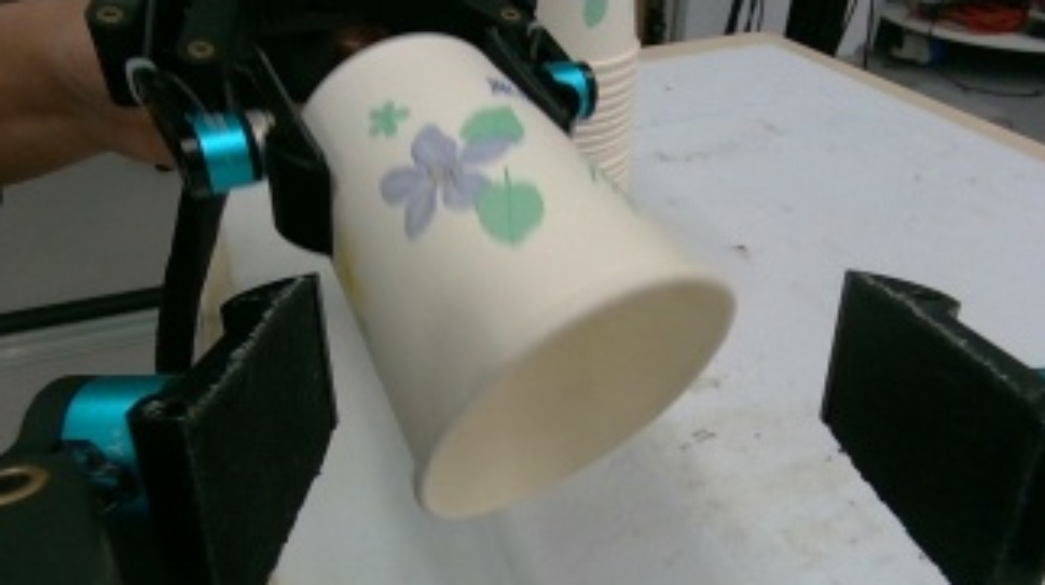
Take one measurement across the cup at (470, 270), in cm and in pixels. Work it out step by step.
Real size ≈ 5.1 cm
Opposite edges: (378, 368), (578, 157)
Size in the image = √((578 - 378)² + (368 - 157)²) = 291 px
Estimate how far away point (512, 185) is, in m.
0.116
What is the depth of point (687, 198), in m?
0.424
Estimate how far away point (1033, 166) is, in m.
0.446
